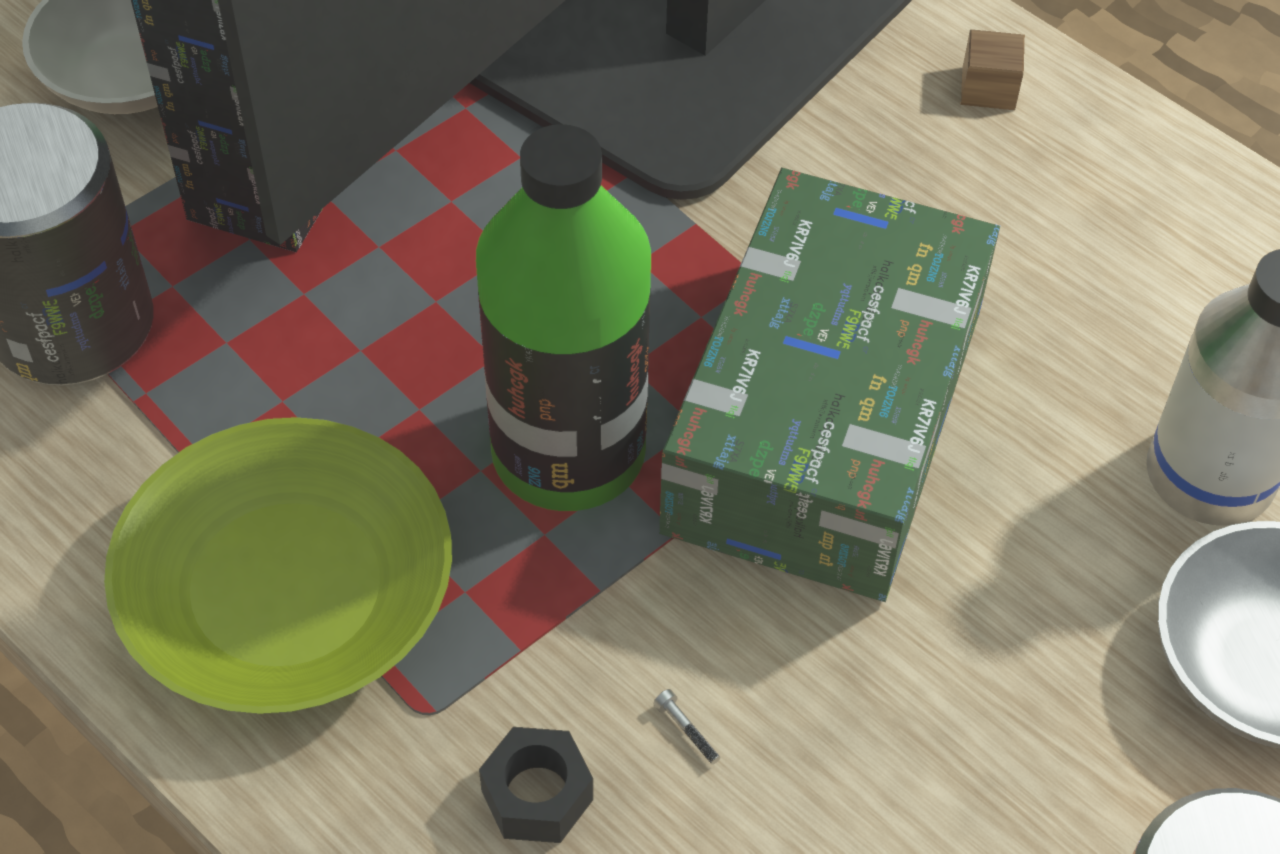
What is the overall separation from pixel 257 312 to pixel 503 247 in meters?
0.209

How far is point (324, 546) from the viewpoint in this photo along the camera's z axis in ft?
2.865

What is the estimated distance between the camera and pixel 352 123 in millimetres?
855

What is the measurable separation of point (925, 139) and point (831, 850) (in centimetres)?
38.1

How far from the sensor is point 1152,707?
84.2cm

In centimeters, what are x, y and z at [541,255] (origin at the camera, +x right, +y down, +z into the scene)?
(-3.7, -6.4, 77.2)

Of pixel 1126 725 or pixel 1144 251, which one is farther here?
pixel 1144 251

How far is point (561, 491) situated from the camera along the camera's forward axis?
877mm

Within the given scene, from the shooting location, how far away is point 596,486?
34.57 inches

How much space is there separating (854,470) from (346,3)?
272 mm

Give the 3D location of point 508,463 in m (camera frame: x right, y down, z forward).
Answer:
(-0.056, 0.015, 0.878)

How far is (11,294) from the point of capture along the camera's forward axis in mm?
867

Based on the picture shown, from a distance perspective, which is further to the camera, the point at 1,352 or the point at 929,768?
the point at 1,352

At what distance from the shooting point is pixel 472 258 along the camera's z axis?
97.0 centimetres

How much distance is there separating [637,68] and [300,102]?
0.255m

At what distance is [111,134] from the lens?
3.329 feet

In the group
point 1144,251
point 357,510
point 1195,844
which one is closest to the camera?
point 1195,844
